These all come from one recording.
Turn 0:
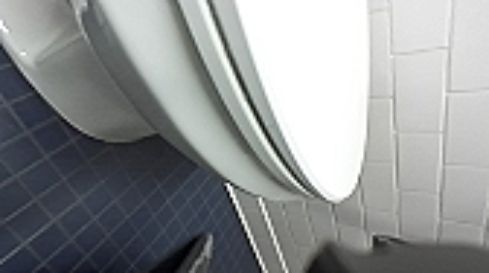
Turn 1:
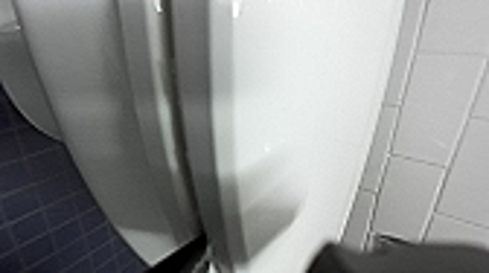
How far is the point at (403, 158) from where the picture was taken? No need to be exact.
45 cm, roughly.
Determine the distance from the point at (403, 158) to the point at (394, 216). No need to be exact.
Estimated: 12 cm.
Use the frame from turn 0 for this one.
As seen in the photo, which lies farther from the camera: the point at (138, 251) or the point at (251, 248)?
The point at (251, 248) is more distant.
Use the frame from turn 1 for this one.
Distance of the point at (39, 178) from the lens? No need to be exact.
Roughly 46 cm.
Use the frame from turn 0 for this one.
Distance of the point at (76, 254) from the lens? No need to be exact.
Its depth is about 50 cm.
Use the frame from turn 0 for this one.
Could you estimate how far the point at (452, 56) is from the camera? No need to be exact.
I'd estimate 44 cm.
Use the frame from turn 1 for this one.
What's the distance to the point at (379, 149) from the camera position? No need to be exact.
Close to 47 cm.
